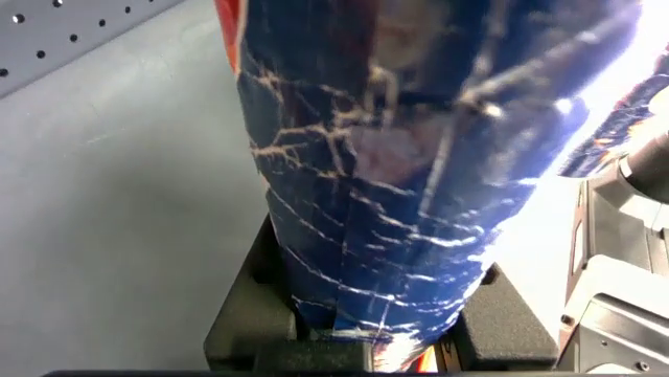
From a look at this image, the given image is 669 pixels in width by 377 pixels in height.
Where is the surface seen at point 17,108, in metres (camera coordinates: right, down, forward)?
(-0.207, -0.057, 0.222)

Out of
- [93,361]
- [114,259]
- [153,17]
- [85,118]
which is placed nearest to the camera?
[93,361]

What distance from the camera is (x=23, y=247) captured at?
6.84 inches

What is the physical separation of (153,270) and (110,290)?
0.02 meters

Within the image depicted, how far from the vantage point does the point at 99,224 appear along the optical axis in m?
0.19

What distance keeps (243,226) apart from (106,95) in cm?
14.8

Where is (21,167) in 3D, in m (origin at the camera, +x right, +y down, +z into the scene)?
(-0.183, -0.017, 0.199)

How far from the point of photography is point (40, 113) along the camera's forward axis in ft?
0.73

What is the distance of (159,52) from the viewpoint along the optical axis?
11.07 inches

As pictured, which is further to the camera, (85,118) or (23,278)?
(85,118)

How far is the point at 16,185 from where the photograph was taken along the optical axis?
0.19 meters

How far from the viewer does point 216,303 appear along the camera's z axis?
17.6 cm

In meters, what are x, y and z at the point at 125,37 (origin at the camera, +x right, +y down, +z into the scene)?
(-0.173, -0.132, 0.282)

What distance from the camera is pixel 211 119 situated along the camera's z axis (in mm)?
249

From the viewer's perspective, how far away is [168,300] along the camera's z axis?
0.563 ft

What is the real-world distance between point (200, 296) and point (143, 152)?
0.11 meters

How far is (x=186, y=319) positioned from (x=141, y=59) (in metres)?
0.22

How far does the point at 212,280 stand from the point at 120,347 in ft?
0.16

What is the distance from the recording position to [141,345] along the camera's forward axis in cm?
15.8

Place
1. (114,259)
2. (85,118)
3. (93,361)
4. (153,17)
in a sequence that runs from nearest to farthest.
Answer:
(93,361) < (114,259) < (85,118) < (153,17)

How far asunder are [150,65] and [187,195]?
13.4 centimetres

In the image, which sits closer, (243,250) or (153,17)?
(243,250)

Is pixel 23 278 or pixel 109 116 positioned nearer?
pixel 23 278
